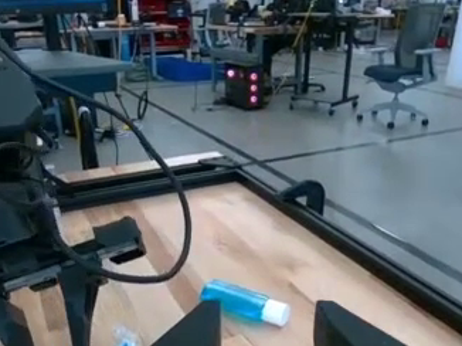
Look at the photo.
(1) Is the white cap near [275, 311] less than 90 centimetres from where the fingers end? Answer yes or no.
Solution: yes
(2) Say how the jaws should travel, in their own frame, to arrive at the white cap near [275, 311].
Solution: 3.9 centimetres to the right, 16.7 centimetres down, 30.2 centimetres forward
